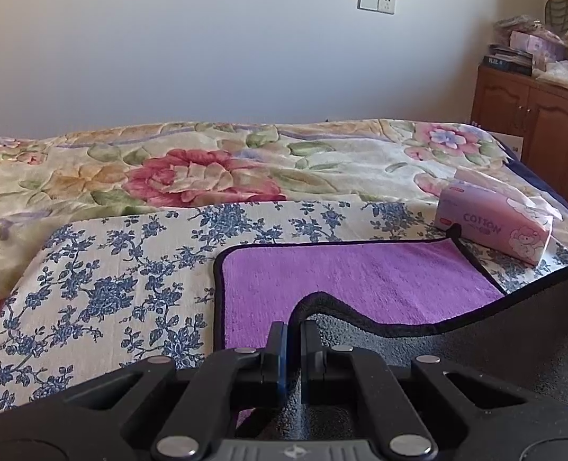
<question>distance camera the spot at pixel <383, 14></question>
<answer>About 149.4 centimeters</answer>
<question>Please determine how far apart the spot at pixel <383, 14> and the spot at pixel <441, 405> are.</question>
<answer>About 177.3 centimeters</answer>
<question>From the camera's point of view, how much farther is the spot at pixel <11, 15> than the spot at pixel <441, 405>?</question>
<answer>About 110.4 centimeters</answer>
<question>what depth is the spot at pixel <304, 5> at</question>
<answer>About 143.4 centimeters</answer>
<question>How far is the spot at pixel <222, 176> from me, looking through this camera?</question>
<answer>About 66.9 centimeters</answer>
